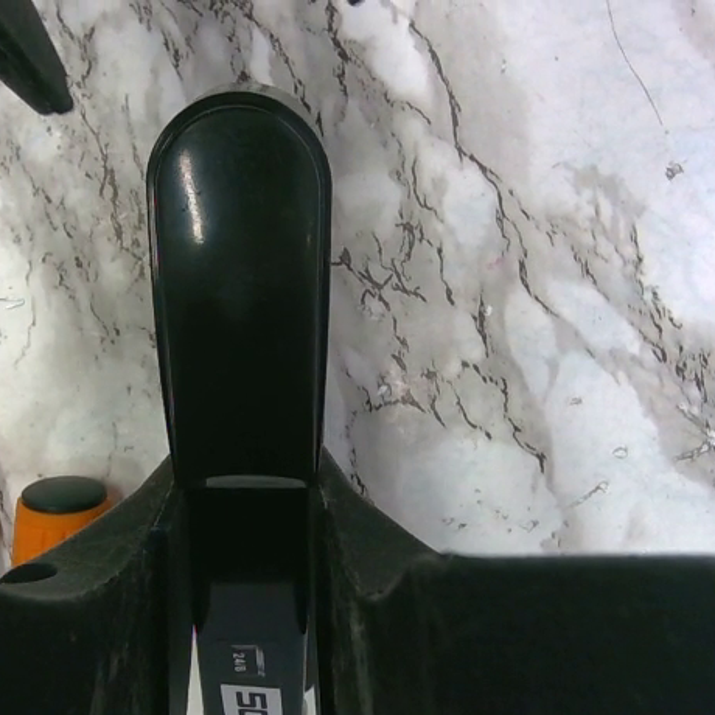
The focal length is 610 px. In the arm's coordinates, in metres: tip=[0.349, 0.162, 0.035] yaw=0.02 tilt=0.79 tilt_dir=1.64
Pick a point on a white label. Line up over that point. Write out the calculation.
White label: at (252, 708)
Going straight down, the gripper lands at: (259, 457)
Gap right in the image ~ 0.000 m
Gap up in the image ~ -0.053 m
Image right, in the arm's axes = (cos(yaw), sin(yaw)) = (cos(0.02), sin(0.02)) = (1.000, 0.020)
Image up, in the arm's axes = (-sin(yaw), cos(yaw)) = (-0.020, 1.000)
Move = gap right * image right + gap up * image up = 0.000 * (1.000, 0.020) + (-0.053) * (-0.020, 1.000) = (0.001, -0.053) m
Target = tip + move = (0.349, 0.162) + (0.001, -0.053) = (0.350, 0.109) m
Distance to move = sqrt(0.001**2 + (-0.053)**2) = 0.053 m
Lined up already (within 0.02 m)? 0.053 >= 0.02, so no
